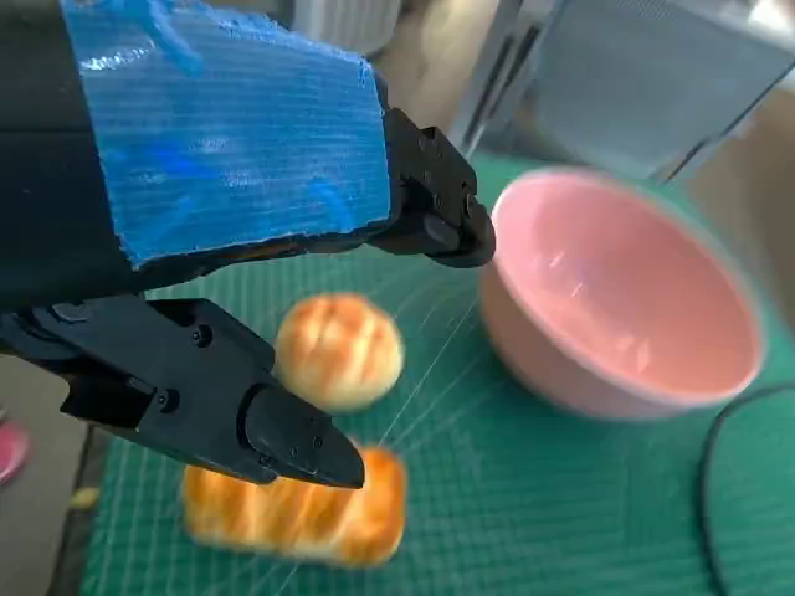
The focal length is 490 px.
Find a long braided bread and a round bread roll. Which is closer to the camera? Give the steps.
Long braided bread: at (298, 512), depth ~ 21.9 cm
Round bread roll: at (339, 353), depth ~ 28.1 cm
Depths: 21.9 < 28.1
Closer to the camera: long braided bread
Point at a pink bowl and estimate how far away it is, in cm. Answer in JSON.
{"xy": [621, 292], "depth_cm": 40.8}
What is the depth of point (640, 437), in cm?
35.7
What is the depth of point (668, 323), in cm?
37.5
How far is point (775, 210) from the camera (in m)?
2.052
